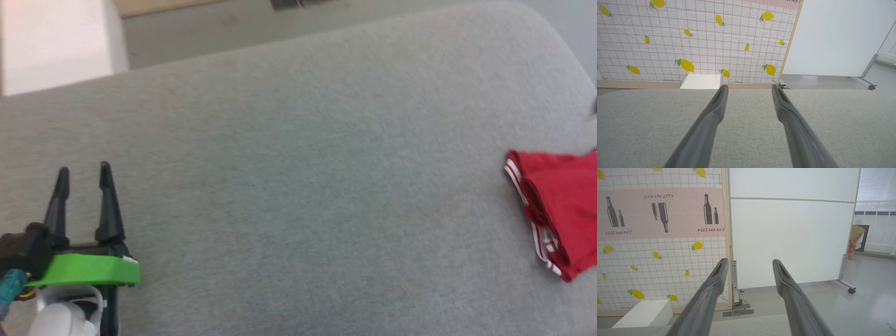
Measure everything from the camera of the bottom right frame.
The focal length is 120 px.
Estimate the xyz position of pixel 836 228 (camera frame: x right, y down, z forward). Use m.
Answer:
(0.851, -0.220, 1.071)

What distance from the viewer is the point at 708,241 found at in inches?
31.33

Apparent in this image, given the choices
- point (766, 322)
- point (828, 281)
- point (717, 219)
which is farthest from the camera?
point (828, 281)

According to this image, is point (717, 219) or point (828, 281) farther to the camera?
point (828, 281)

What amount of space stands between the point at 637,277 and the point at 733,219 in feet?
2.70

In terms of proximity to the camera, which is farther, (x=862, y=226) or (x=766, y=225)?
(x=862, y=226)

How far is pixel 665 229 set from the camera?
0.74m

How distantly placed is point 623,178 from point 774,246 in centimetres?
114.1

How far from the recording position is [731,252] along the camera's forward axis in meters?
0.99

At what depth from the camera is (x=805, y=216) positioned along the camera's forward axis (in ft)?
3.31

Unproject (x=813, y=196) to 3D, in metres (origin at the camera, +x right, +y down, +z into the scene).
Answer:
(0.567, -0.474, 0.970)

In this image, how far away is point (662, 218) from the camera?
72.4 centimetres

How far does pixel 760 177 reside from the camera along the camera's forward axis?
886 mm

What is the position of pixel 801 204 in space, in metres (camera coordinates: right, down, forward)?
(0.468, -0.402, 0.978)

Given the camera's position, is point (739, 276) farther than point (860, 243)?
No

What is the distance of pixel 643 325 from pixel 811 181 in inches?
61.23

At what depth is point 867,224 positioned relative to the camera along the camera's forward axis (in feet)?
6.90

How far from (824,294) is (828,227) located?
25.32 inches

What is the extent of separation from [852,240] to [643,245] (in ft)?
9.10

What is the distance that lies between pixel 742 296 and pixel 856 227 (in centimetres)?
224.3

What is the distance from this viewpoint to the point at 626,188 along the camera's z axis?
2.138ft

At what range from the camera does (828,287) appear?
1222mm

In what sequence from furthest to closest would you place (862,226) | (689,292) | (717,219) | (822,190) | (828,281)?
(862,226) > (828,281) > (822,190) > (689,292) > (717,219)
